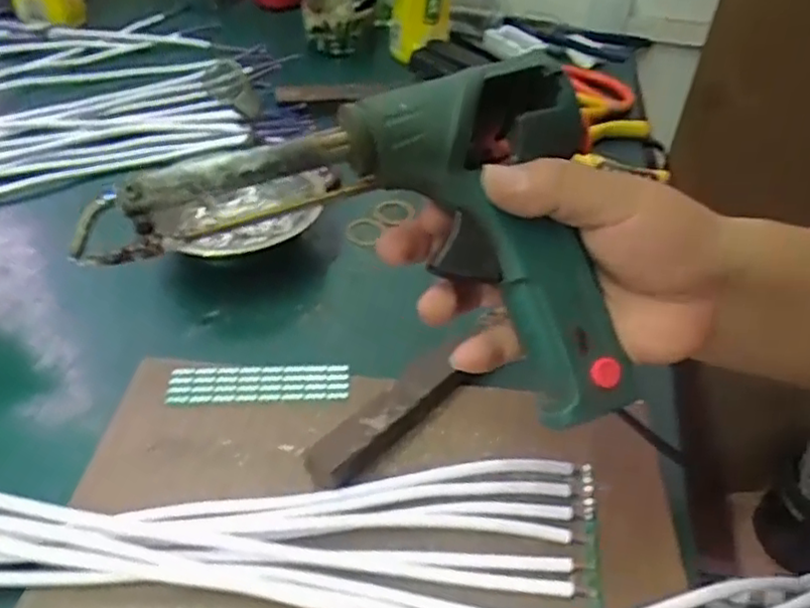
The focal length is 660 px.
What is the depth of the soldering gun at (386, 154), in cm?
26.1
